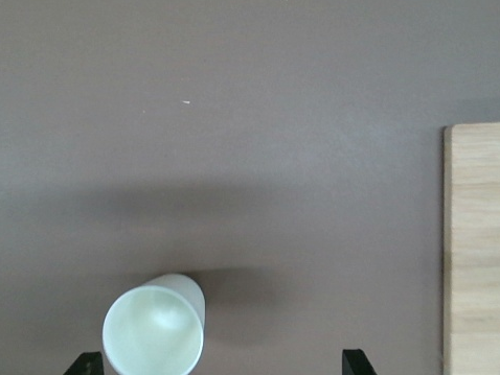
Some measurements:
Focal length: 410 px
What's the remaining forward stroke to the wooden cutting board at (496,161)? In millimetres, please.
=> Approximately 189 millimetres.
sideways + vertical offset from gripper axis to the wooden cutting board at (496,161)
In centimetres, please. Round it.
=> Shift 22 centimetres right and 8 centimetres up.
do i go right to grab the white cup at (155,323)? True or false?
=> false
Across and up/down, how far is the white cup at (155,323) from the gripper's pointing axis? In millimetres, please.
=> Move 74 millimetres left and 69 millimetres down.
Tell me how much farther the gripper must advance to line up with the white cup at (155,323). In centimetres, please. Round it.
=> Approximately 20 centimetres.
